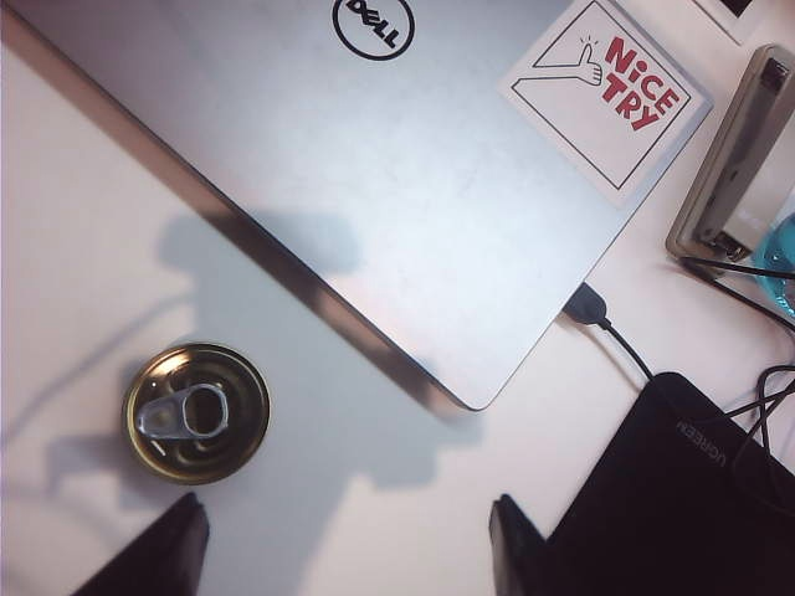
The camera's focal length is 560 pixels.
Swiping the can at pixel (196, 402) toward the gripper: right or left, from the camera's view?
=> right
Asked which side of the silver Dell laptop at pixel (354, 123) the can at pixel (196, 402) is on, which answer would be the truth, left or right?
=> left
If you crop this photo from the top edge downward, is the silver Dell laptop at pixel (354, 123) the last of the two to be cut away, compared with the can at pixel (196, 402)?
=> no
